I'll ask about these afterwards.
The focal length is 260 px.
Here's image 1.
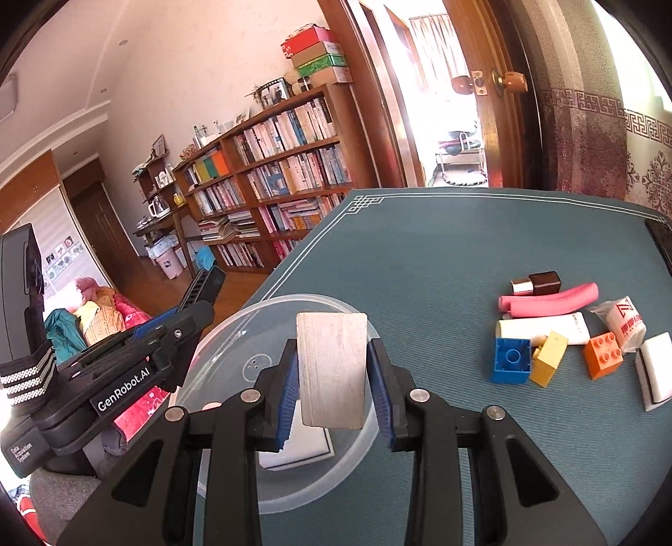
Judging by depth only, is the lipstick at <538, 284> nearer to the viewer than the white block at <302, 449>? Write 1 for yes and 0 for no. 0
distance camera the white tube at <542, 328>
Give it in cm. 15.5cm.
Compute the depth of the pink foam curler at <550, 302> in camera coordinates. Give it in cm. 16.4cm.
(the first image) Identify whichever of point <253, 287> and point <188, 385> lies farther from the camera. Point <253, 287>.
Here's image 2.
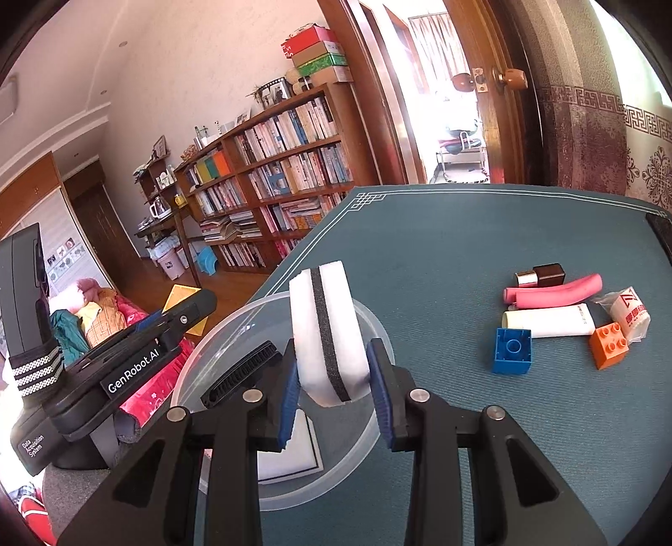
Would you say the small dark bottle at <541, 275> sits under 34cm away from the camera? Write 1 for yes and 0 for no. 1
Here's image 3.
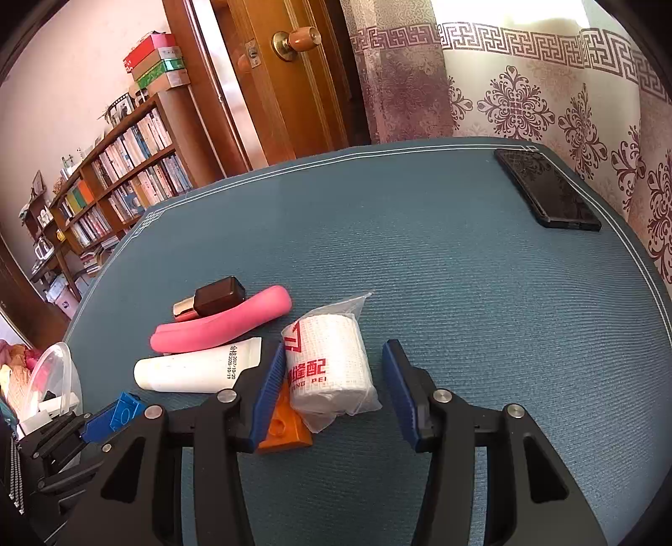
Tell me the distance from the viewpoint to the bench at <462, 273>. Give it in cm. 14.6cm.
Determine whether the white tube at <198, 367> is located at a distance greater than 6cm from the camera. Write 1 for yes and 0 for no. 1
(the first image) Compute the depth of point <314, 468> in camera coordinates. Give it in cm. 15.2cm.
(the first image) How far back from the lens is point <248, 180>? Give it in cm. 149.6cm.
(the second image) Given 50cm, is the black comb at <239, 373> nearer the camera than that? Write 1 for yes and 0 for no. 1
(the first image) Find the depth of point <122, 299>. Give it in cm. 145.7cm.
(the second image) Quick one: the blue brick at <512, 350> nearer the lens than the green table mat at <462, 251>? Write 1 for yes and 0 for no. 1
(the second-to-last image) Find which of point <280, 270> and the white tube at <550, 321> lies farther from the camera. Point <280, 270>.
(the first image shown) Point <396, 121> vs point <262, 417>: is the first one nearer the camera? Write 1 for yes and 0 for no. 0
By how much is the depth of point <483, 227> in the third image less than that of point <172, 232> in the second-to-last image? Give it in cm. 241.2cm.
